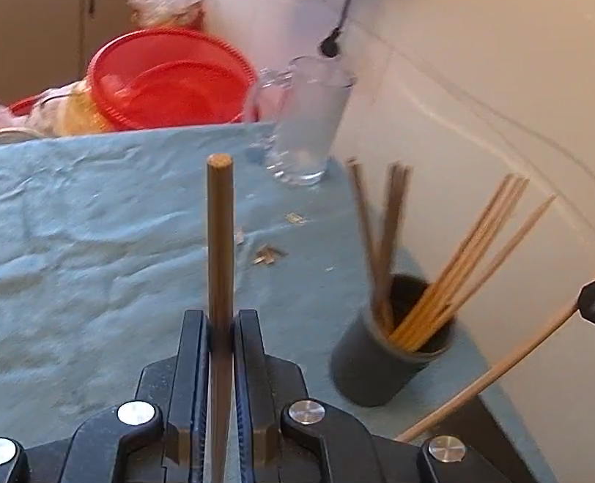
the red lidded tub located at x=171, y=79 z-depth: 37.1 inches.
measured depth of pixel x=187, y=410: 3.2 inches.
farther from lens, the brown wooden chopstick located at x=220, y=246 or the dark grey cup located at x=390, y=356: The dark grey cup.
the blue cloth located at x=5, y=276 depth value: 14.3 inches.
more distant: pixel x=233, y=133 or pixel x=80, y=299: Pixel x=233, y=133.
estimated depth of the white tiled wall located at x=590, y=85: 15.9 inches.
pixel x=76, y=99 camera distance: 30.0 inches.
